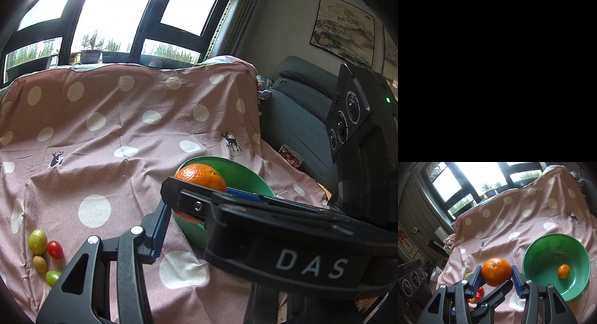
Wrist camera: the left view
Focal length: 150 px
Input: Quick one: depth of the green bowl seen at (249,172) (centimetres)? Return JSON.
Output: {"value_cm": 33.4}
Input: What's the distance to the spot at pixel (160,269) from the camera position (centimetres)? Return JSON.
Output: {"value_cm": 18.2}
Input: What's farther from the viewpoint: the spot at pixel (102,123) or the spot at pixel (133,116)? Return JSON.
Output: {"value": "spot at pixel (133,116)"}
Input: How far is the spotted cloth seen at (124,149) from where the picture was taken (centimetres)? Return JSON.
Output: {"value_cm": 37.5}
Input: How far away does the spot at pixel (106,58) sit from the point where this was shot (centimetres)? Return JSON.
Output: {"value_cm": 82.6}
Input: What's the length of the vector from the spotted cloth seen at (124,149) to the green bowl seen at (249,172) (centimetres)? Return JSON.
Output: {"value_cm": 32.1}
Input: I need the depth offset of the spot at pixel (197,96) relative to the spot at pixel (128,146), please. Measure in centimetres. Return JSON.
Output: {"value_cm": 20.7}
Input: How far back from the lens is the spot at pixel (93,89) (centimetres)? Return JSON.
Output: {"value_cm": 39.8}
